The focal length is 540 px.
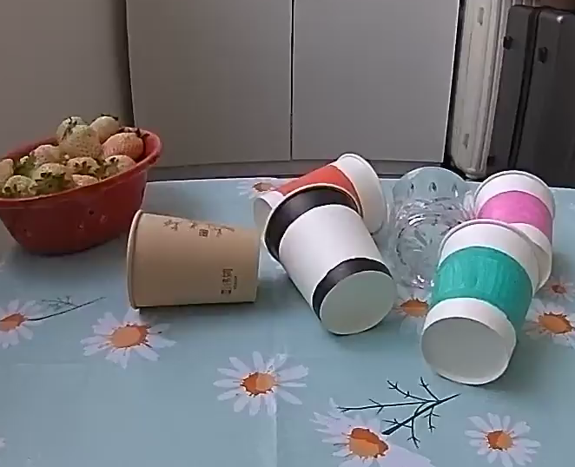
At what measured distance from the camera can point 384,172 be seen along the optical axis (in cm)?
177.9

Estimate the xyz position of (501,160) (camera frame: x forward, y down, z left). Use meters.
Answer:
(1.402, -0.222, -0.582)

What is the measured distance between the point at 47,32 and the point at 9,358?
98.1cm

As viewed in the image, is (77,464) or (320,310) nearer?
(77,464)

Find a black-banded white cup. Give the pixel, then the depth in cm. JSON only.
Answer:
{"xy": [333, 266], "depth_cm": 33.2}

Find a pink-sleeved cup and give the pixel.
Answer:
[515, 218]

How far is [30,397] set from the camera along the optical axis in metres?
0.300

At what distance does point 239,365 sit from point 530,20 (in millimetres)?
1236

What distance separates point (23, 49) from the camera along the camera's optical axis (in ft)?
3.185

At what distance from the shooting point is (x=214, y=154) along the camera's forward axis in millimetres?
1752

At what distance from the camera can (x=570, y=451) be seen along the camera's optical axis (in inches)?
9.82

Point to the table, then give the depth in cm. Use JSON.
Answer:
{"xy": [254, 461], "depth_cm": 25.6}

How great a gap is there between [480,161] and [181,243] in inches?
53.55

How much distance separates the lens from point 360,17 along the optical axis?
1.549m

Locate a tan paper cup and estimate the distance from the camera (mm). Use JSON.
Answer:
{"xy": [194, 270], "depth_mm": 353}

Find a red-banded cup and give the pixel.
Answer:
[318, 177]

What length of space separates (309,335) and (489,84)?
4.373ft

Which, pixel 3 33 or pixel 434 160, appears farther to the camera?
pixel 434 160

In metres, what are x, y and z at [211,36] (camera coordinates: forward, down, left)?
(1.575, -0.614, 0.240)

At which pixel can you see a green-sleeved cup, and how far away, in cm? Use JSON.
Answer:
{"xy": [476, 313], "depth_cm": 27.9}

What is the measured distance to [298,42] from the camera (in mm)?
1587

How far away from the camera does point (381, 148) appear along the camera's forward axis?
1742mm
